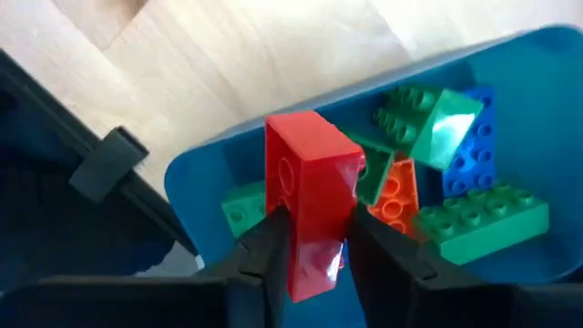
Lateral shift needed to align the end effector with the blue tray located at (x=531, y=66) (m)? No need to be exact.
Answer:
0.10 m to the right
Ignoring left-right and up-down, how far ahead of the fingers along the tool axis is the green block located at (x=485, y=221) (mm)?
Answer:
39 mm
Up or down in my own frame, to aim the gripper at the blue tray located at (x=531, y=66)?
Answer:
up
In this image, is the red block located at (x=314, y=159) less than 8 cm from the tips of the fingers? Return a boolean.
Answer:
true
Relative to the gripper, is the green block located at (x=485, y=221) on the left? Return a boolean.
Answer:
false
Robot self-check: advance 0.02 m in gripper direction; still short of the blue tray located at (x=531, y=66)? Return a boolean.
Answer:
true
